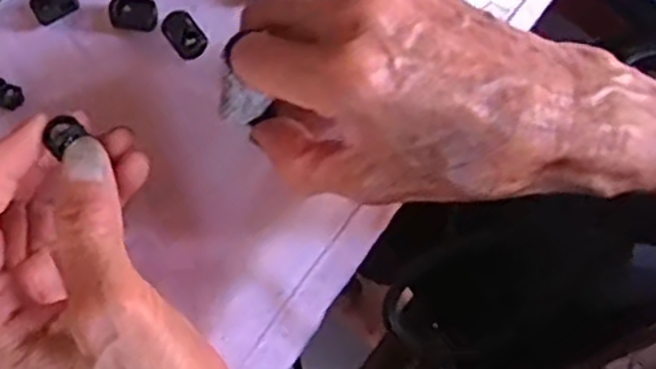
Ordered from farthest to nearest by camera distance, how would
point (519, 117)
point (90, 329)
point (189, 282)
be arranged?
point (189, 282)
point (519, 117)
point (90, 329)

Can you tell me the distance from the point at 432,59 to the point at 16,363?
16.4 centimetres

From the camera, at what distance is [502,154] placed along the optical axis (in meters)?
0.267

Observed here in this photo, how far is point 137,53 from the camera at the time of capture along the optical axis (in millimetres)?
333

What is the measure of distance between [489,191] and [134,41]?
0.531ft

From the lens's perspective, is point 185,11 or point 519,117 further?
point 185,11

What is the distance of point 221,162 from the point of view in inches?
12.73

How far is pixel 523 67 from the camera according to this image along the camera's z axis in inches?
10.76

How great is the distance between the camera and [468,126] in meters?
0.261

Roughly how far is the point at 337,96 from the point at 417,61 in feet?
0.089

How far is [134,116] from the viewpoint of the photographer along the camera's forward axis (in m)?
0.328

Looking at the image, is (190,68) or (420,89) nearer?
(420,89)

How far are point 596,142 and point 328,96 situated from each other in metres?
0.091

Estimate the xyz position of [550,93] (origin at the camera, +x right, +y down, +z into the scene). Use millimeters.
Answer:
(73, -30, 274)

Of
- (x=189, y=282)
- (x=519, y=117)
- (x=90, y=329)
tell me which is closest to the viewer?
(x=90, y=329)

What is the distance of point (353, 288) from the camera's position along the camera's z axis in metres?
0.742

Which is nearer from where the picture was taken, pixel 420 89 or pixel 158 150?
pixel 420 89

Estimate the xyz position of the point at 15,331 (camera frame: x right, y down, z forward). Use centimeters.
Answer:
(-10.1, 4.8, 24.9)

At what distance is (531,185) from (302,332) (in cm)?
11.9

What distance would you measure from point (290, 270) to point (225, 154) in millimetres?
55

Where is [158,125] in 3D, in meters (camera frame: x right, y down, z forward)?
(-0.071, -0.025, 0.327)

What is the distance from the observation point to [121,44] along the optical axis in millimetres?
333

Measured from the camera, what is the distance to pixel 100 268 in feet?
0.795
